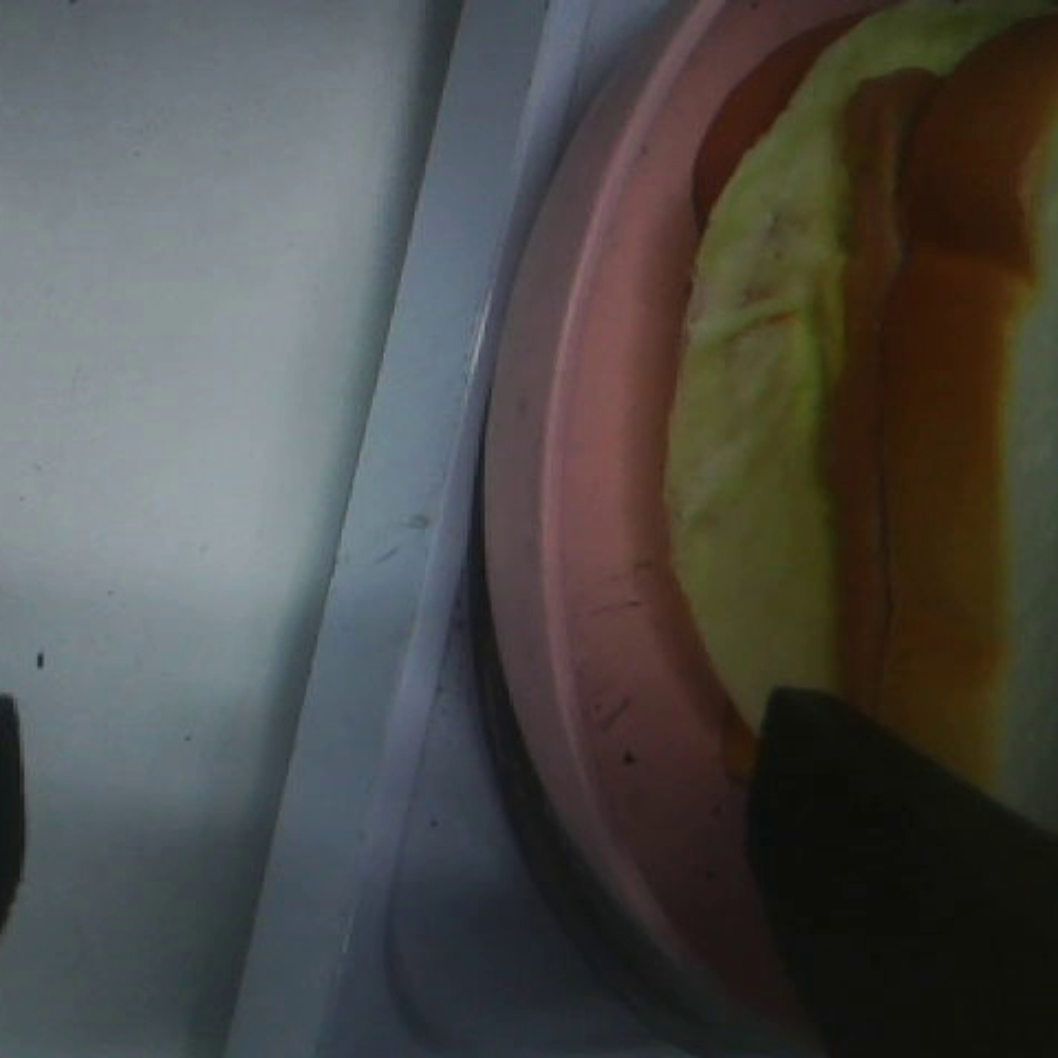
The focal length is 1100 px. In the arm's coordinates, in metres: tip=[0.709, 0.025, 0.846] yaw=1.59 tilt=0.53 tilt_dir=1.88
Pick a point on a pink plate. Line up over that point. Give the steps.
Pink plate: at (618, 695)
Spot straight below the gripper: (121, 553)
Error right in the picture ≈ 0.070 m
Error up in the picture ≈ -0.020 m
Picture right, in the arm's axes = (cos(yaw), sin(yaw)) = (cos(1.59), sin(1.59)) = (-0.019, 1.000)
Picture up, in the arm's axes = (-sin(yaw), cos(yaw)) = (-1.000, -0.019)
Move = error right × picture right + error up × picture up = 0.070 × (-0.019, 1.000) + (-0.020) × (-1.000, -0.019) = (0.019, 0.070) m
New position = tip + move = (0.709, 0.025) + (0.019, 0.070) = (0.728, 0.095) m
Distance to move = √(0.019² + 0.070²) = 0.073 m
Already lined up (within 0.02 m)? 0.073 ≥ 0.02, so no
